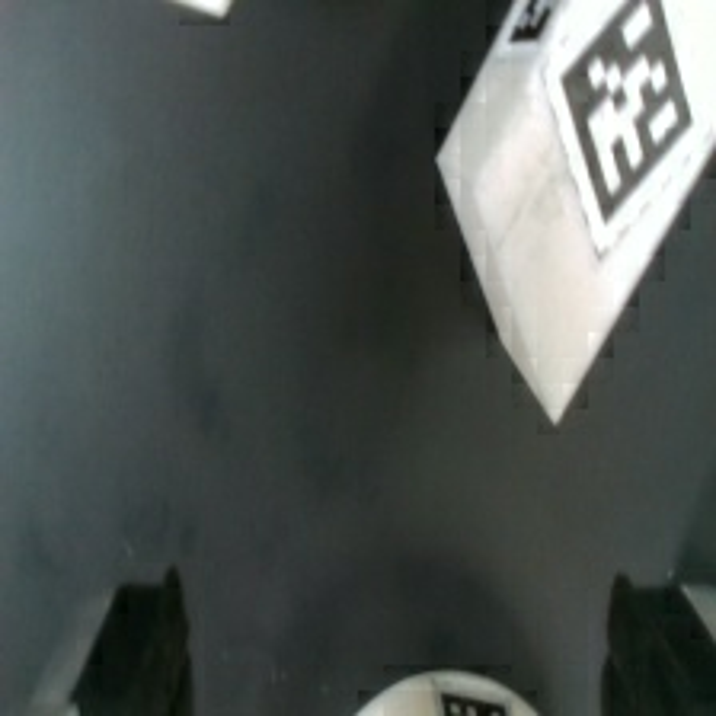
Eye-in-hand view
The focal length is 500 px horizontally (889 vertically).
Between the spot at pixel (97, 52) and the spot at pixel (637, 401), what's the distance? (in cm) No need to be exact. 16cm
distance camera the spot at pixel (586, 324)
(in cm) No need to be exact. 11cm
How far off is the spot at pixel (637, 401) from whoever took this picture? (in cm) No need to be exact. 15cm
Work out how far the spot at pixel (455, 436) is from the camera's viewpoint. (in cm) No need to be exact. 15cm
